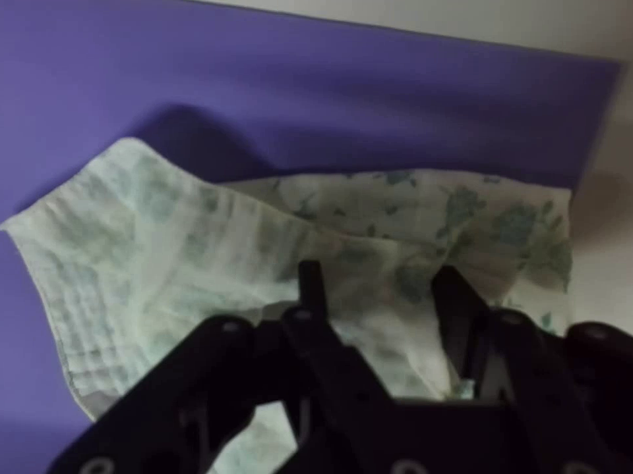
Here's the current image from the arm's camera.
Q: what depth is the surface at (x=179, y=374) at
Roughly is fine. Reply in plain English.
A: 4 inches from the camera.
Q: what depth is the surface at (x=526, y=303) at
Roughly is fine. Reply in plain English.
A: 7 inches from the camera.
Q: what depth is the surface at (x=381, y=353) at
Roughly is fine. Reply in plain English.
A: 6 inches from the camera.
Q: what depth is the surface at (x=287, y=317) at
Roughly is fine. Reply in plain English.
A: 5 inches from the camera.
Q: what depth is the surface at (x=503, y=388) at
Roughly is fine. Reply in plain English.
A: 4 inches from the camera.
Q: what depth is the surface at (x=555, y=171) at
Roughly is fine. Reply in plain English.
A: 7 inches from the camera.
Q: distance from camera to the surface at (x=69, y=291)? Roughly is fine. Reply in plain English.
A: Its depth is about 7 inches.
Q: How far do you reckon the surface at (x=179, y=374) is from the surface at (x=69, y=291)? Roughly is fine. Reply in plain English.
A: 4 inches
